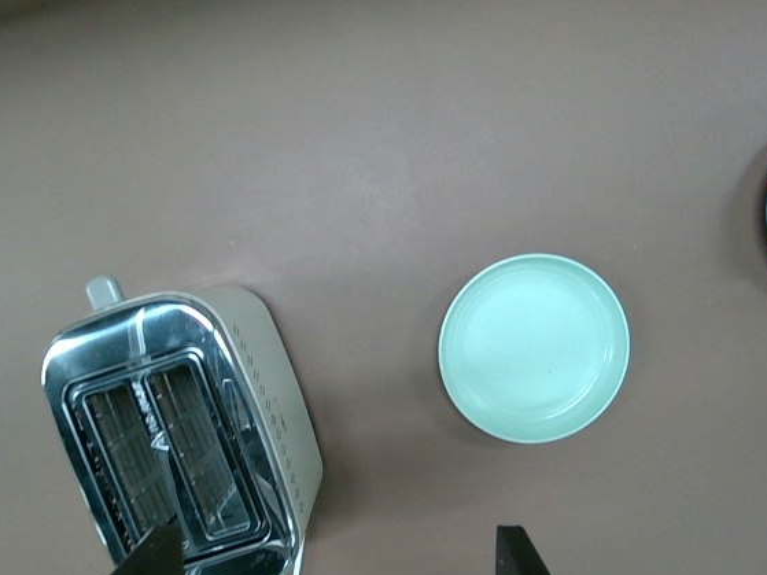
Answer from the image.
gap between jaw tips and the blue plate at <533, 349>? A rough figure will do. -> 44 cm
you're the gripper. is the toaster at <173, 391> less than 70 cm from your fingertips? -> Yes
